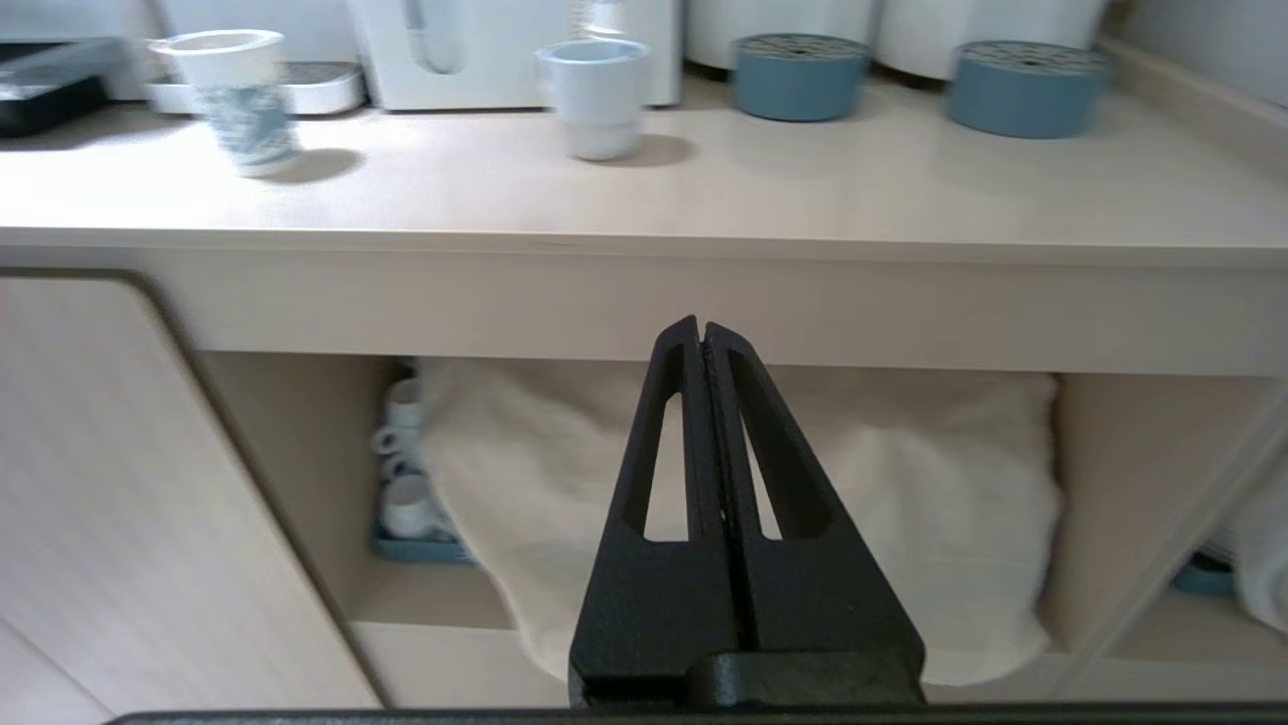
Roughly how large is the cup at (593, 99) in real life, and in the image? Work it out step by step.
True span: about 9.5 cm
Edge pixels: (593, 39), (593, 160)
Apparent span = 160 - 39 = 121 px
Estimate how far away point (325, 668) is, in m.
0.778
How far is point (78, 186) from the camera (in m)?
0.486
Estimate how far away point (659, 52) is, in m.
0.581
